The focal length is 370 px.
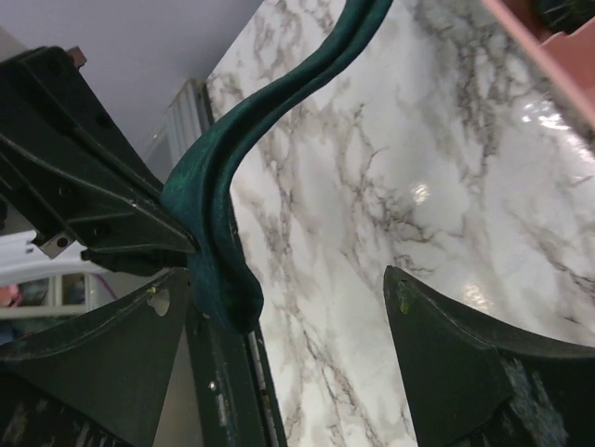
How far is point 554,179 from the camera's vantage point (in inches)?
9.14

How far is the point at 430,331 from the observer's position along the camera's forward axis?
9.5cm

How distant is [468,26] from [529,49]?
0.433 ft

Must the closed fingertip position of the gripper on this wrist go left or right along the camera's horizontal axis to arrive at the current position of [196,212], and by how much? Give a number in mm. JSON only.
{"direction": "left", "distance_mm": 43}

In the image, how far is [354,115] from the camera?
0.355 meters

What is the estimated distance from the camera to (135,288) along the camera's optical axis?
0.672m

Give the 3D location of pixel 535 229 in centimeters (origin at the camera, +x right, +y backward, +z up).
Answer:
(15.5, -23.7, -0.3)

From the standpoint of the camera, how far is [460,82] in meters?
0.283

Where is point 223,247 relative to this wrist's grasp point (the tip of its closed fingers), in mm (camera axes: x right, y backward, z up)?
(-32, -32, 9)

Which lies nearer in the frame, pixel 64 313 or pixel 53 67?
pixel 53 67

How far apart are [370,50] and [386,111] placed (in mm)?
68

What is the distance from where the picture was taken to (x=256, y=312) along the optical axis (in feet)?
0.702

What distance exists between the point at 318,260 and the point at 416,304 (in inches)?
10.48

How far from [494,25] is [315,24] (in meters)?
0.204

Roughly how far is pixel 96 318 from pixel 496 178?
25.9 cm

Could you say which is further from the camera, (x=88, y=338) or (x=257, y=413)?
(x=257, y=413)

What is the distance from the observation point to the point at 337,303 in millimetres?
347

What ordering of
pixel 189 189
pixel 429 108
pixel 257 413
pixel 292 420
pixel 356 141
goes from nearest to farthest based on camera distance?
1. pixel 189 189
2. pixel 429 108
3. pixel 356 141
4. pixel 292 420
5. pixel 257 413

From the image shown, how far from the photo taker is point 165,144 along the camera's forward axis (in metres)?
0.661

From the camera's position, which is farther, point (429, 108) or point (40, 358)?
point (429, 108)

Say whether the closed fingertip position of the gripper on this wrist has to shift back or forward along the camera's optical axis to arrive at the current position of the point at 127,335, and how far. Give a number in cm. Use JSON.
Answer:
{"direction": "back", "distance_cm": 5.5}

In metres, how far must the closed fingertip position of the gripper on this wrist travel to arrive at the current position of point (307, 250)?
0.234

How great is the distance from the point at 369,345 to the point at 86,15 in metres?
0.537

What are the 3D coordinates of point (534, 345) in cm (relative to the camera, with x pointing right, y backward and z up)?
(4.4, -6.8, -2.2)

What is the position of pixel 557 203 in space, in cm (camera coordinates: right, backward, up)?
(16.4, -23.0, 1.4)

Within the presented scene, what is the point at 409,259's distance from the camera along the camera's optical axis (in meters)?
0.298

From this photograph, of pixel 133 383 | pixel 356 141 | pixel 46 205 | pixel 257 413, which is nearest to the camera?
pixel 133 383
